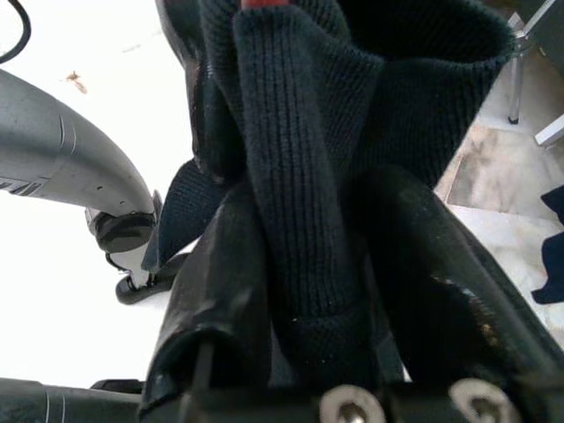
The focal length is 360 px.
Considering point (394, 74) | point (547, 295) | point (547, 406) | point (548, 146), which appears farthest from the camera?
point (548, 146)

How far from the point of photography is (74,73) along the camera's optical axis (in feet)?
3.241

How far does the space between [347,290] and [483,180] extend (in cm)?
109.1

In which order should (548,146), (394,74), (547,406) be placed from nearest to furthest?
(547,406), (394,74), (548,146)

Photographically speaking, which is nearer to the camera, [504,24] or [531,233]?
[504,24]

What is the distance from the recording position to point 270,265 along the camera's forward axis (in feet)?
0.230

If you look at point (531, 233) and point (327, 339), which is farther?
point (531, 233)

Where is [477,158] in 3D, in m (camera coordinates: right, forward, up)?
(0.569, 1.039, 0.140)

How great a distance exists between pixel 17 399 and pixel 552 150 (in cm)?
132.6

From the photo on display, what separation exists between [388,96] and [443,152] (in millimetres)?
19

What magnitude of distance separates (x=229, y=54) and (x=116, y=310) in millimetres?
789

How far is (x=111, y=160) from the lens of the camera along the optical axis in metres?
0.337

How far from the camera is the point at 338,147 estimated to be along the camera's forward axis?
7.8 cm

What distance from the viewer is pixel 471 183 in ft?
3.276

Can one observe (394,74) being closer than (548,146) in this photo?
Yes

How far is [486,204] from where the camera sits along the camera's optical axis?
975 millimetres

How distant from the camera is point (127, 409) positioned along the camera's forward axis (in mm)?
339

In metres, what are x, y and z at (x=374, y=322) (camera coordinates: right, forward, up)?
(0.020, 0.078, -0.026)

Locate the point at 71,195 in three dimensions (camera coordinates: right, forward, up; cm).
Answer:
(-19.6, 32.7, 1.0)

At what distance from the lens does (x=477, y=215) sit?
3.141ft

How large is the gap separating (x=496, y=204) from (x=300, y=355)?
3.529 ft

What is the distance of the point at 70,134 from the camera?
291 millimetres

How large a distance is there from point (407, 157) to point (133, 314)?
771 mm
